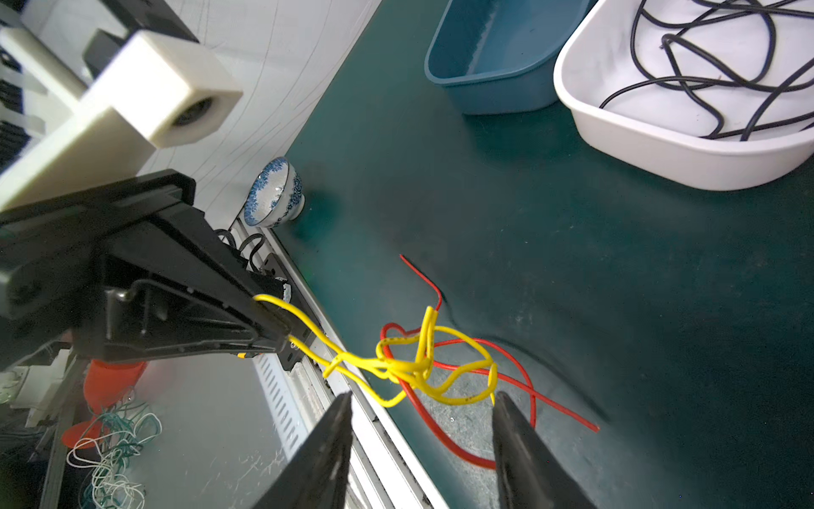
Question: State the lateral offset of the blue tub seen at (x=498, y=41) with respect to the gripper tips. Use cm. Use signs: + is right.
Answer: +10.3

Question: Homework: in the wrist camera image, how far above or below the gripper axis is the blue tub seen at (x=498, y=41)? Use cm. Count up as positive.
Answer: +14.1

